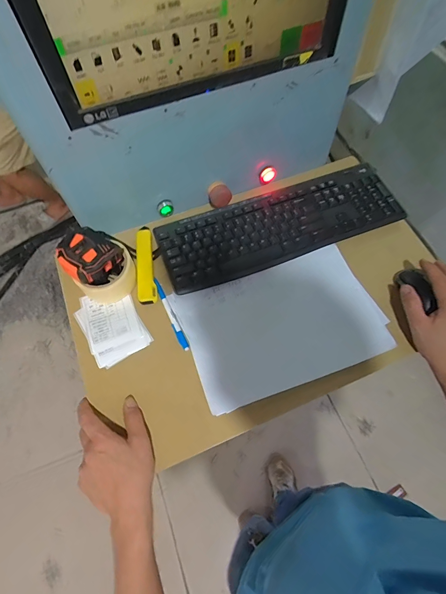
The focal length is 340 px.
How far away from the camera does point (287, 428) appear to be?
56.38 inches

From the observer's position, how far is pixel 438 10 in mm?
557

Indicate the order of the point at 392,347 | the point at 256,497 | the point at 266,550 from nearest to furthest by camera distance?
the point at 392,347 → the point at 266,550 → the point at 256,497

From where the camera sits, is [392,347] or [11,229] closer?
[392,347]

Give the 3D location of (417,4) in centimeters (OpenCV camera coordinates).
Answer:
(24.7, -37.2, 42.8)

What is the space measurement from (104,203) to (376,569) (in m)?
0.58

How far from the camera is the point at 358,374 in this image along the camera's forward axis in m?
0.53

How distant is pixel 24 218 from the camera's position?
1.92 m

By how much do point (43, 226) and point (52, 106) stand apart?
1.68 m

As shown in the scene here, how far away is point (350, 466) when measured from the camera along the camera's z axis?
4.629 feet

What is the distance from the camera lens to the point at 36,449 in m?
1.42

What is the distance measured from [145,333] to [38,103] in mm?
326

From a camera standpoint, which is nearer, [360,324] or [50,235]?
[360,324]

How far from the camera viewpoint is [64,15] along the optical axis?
0.33 meters

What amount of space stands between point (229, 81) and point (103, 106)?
17.9 cm

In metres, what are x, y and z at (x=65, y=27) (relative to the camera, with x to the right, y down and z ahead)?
(-0.160, -0.274, 0.343)

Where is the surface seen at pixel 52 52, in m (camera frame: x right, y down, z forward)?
(-0.179, -0.257, 0.353)

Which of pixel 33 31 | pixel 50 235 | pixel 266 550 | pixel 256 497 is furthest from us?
pixel 50 235

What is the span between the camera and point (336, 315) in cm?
55.0

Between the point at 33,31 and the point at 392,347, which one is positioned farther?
the point at 392,347

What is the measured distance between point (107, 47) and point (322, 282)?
425 millimetres

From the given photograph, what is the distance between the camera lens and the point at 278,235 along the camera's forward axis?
0.58m

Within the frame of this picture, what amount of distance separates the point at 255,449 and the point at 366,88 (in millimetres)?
1280
